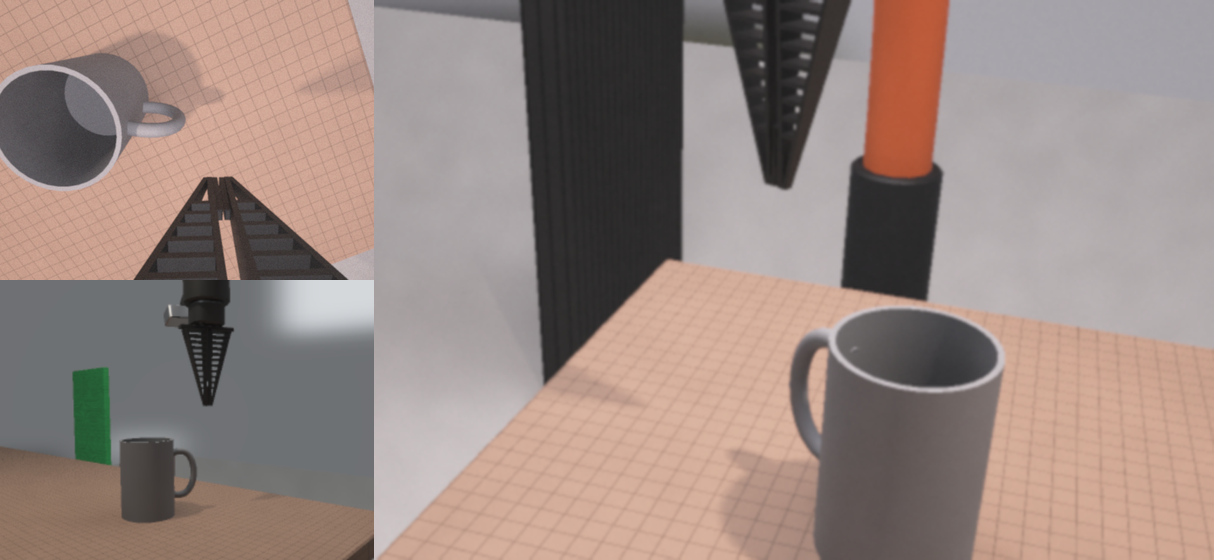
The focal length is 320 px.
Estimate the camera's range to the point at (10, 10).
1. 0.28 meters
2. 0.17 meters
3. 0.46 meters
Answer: 1. 0.28 meters
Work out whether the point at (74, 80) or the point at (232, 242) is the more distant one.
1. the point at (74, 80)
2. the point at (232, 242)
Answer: 2. the point at (232, 242)
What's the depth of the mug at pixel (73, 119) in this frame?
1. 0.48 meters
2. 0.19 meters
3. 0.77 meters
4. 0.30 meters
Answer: 4. 0.30 meters
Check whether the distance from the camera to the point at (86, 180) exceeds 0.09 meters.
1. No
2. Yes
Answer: 2. Yes
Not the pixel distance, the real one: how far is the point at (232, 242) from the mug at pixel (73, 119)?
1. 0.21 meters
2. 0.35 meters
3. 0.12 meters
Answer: 1. 0.21 meters
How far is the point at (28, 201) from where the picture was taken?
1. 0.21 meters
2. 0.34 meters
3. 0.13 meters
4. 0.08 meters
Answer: 2. 0.34 meters
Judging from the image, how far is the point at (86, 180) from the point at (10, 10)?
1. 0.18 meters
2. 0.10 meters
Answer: 1. 0.18 meters
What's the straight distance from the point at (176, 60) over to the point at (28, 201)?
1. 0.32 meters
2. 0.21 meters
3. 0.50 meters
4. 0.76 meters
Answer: 2. 0.21 meters
